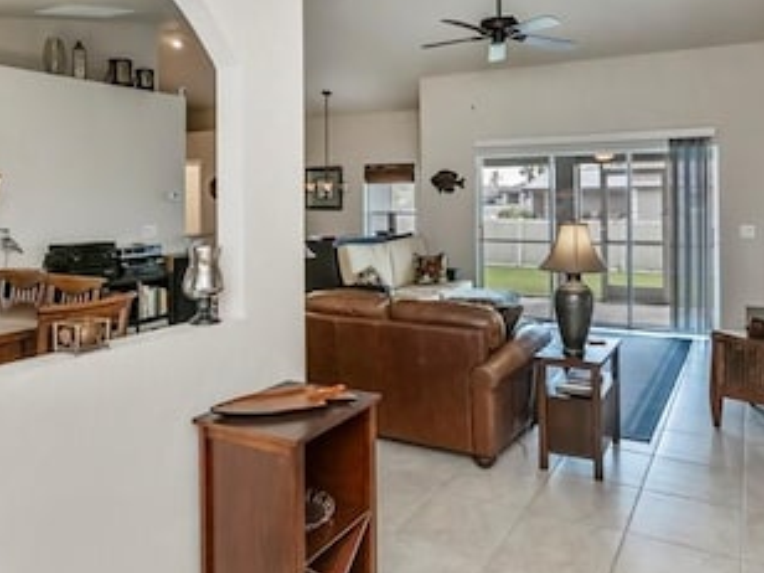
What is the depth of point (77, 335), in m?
1.94
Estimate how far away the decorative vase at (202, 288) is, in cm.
219.9
